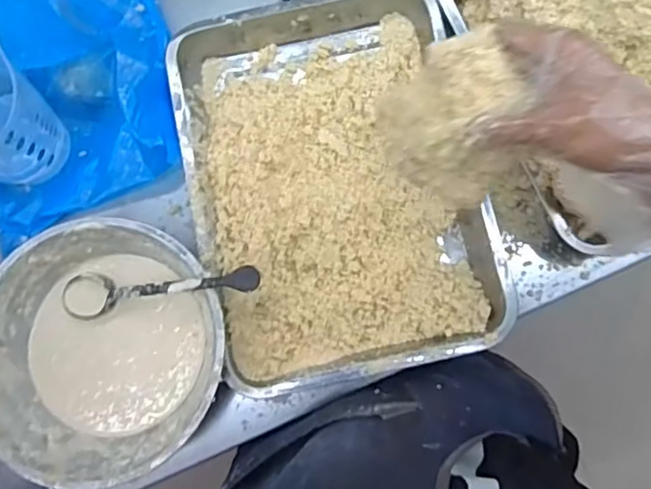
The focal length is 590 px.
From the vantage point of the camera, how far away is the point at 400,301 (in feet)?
1.911

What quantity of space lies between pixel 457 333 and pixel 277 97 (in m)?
0.305

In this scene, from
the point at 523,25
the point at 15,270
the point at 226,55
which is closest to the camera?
the point at 523,25

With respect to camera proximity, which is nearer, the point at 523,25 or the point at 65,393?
the point at 523,25

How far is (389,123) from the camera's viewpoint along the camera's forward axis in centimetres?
44.0

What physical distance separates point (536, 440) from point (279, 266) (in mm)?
273

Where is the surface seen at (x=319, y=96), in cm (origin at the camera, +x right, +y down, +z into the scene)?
(-0.6, -16.2, 62.1)

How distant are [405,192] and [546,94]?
0.264m

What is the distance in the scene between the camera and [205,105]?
2.054 feet

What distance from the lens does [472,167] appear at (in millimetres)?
406

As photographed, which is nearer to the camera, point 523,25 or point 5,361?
point 523,25

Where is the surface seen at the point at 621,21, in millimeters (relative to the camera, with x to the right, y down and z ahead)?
(251, -189, 470)

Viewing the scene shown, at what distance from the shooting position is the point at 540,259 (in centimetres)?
60.4

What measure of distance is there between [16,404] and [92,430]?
0.074 metres

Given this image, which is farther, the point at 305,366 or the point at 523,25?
the point at 305,366

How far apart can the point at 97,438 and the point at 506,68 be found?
0.498 m

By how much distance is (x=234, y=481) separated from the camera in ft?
1.639

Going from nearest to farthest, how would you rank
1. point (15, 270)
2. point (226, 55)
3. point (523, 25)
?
1. point (523, 25)
2. point (15, 270)
3. point (226, 55)

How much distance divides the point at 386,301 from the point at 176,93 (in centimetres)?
30.0

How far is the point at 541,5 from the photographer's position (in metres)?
0.502

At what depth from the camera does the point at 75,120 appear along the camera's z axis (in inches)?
24.90

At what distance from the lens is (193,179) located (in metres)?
0.584

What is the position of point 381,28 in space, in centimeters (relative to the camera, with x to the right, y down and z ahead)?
(6.3, -24.1, 62.8)
